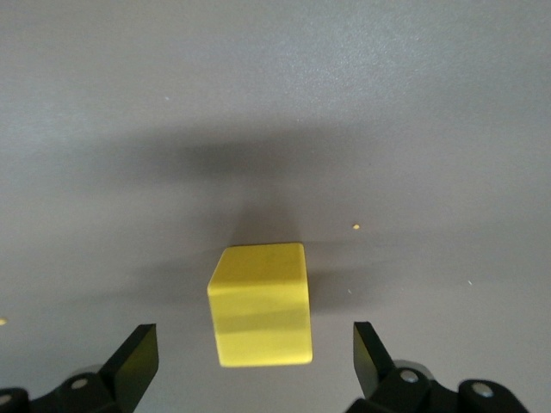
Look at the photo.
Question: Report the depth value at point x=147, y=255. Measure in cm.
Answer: About 21 centimeters.

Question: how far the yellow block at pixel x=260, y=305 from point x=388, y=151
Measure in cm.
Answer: Approximately 11 centimeters.

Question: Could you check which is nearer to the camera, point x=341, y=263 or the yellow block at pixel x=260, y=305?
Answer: The yellow block at pixel x=260, y=305.

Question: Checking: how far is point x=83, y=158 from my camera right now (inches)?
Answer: 8 inches from the camera.

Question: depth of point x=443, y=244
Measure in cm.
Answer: It's about 20 centimeters away.

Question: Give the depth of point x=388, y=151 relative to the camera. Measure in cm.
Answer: That's 19 centimeters.

